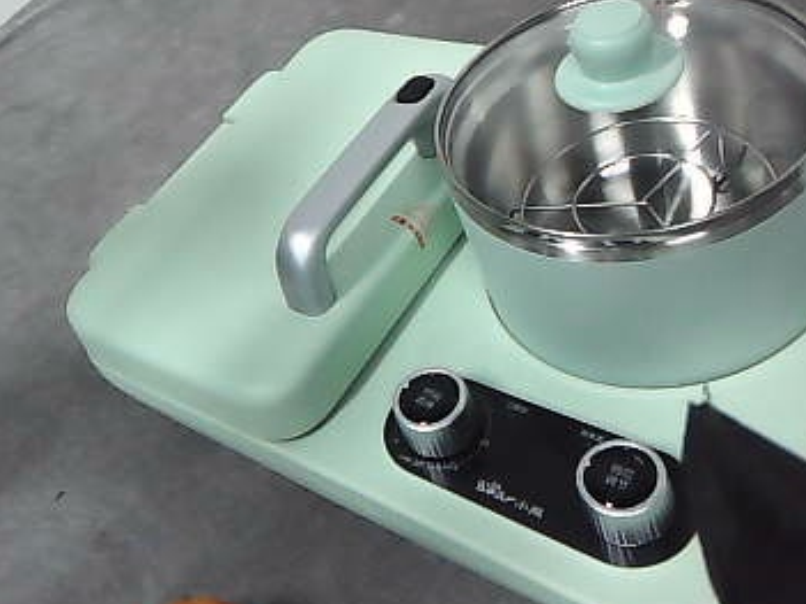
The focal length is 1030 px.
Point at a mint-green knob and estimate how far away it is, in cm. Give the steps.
Location: (621, 60)
Edges: (566, 55), (680, 55)
Size in the image = 680 - 566 = 114 px
Actual size ≈ 4.4 cm
Depth = focal length × actual size / size in the image = 1030 × 4.4 / 114 = 39.8 cm
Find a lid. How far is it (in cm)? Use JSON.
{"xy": [646, 118], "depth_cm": 42.0}
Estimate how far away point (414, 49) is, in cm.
60.4
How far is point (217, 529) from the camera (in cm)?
51.1
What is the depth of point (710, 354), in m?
0.408
